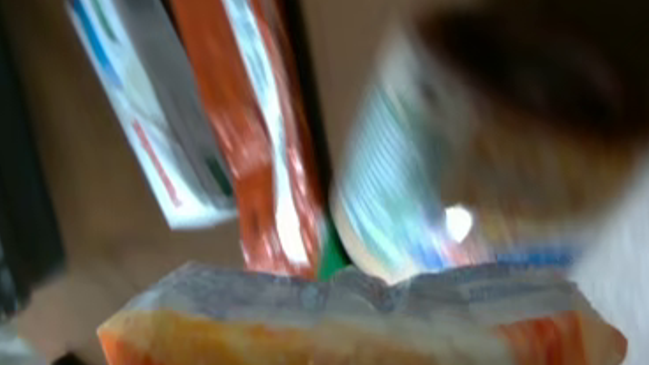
The camera sees pixel column 76, row 327 at a depth of 532 mm.
From the lens, pixel column 461, row 330 is about 69 mm away.
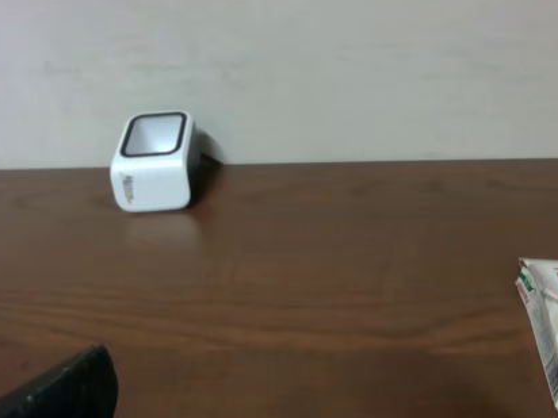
The camera sees pixel column 413, row 186 at a depth of 536 mm.
From the lens, pixel column 458, row 388 is about 277 mm away.
